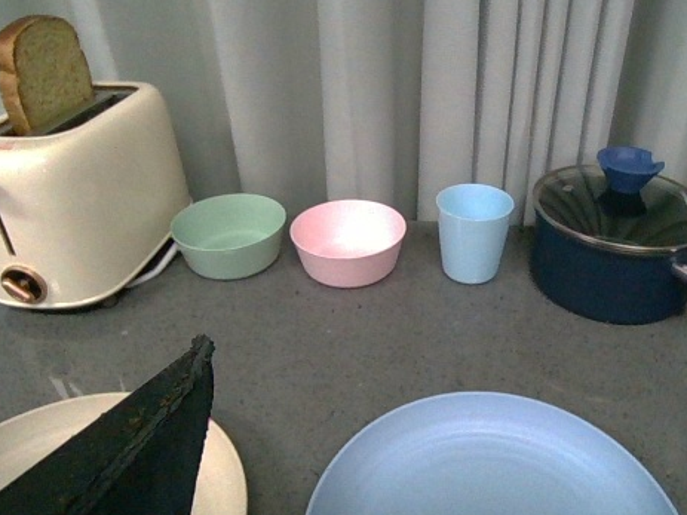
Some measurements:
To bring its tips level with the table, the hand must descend 0.278 metres.
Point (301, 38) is 0.204 metres above the table.
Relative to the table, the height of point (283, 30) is 0.212 metres.
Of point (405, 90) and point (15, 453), point (405, 90) is higher.
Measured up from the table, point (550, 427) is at 0.019 metres.
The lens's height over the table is 0.349 metres.
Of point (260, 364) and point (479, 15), point (479, 15) is higher.
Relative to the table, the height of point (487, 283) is 0.000 metres.
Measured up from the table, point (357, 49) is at 0.202 metres.
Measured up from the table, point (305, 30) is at 0.212 metres.
